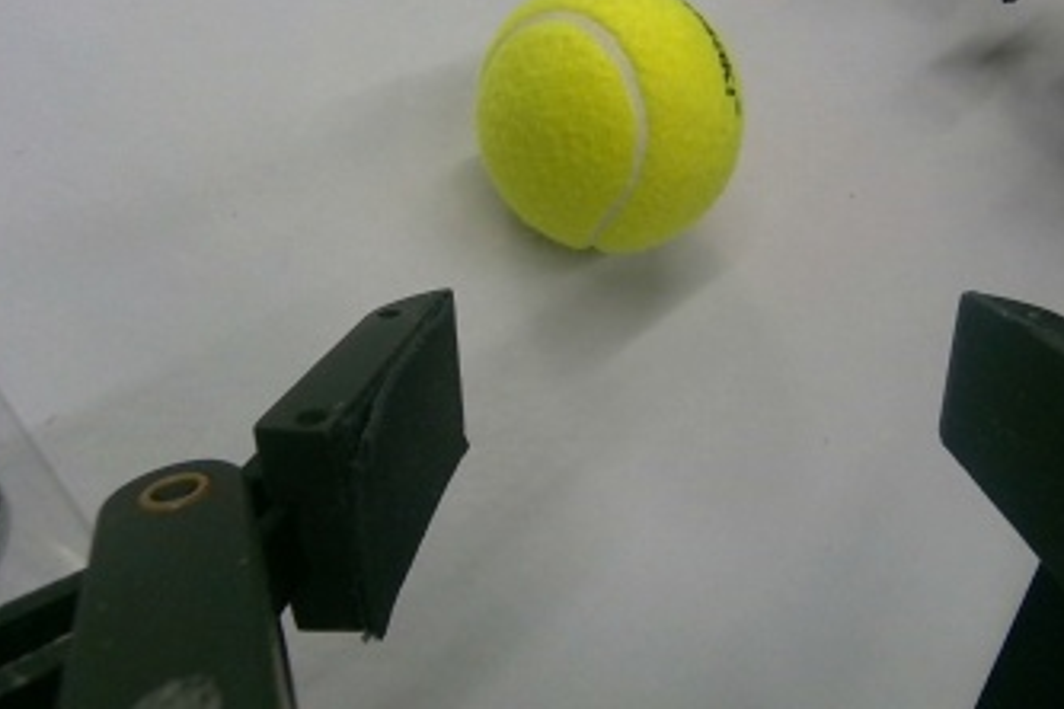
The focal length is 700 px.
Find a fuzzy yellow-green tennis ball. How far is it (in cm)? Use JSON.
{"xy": [611, 94], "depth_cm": 14.5}
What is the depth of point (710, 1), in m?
0.275
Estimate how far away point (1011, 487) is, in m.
0.089
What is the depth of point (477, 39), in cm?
22.1
